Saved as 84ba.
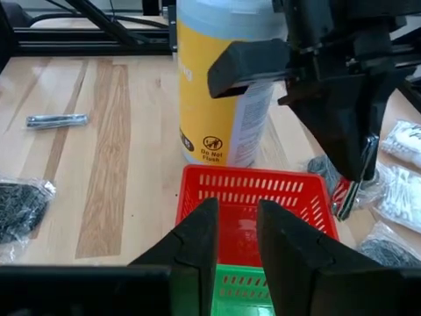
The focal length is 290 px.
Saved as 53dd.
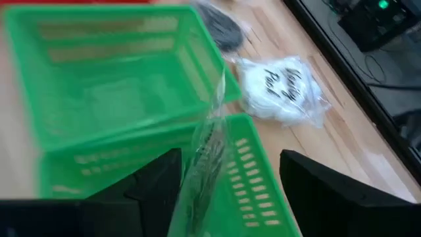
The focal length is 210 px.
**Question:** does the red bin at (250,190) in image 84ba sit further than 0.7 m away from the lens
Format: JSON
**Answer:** {"estimate": false}

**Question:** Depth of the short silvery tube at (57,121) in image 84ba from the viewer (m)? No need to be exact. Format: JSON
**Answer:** {"estimate_m": 0.41}

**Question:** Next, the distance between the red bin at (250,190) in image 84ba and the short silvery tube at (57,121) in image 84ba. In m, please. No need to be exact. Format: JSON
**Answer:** {"estimate_m": 0.30}

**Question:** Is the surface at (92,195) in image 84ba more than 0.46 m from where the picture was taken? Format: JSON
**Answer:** {"estimate": false}

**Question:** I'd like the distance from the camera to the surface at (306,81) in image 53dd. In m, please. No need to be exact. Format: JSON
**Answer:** {"estimate_m": 0.27}

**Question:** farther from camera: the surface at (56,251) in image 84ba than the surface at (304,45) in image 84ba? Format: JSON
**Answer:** {"estimate": true}

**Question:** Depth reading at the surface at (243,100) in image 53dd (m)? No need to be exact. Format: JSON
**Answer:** {"estimate_m": 0.25}

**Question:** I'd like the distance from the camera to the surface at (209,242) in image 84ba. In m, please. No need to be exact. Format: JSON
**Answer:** {"estimate_m": 0.07}

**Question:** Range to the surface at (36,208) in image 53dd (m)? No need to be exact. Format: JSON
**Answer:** {"estimate_m": 0.04}

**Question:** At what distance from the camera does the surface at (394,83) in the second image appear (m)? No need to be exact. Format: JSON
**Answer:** {"estimate_m": 2.36}

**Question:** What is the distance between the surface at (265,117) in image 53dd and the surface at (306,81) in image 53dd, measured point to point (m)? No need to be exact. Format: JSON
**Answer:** {"estimate_m": 0.07}

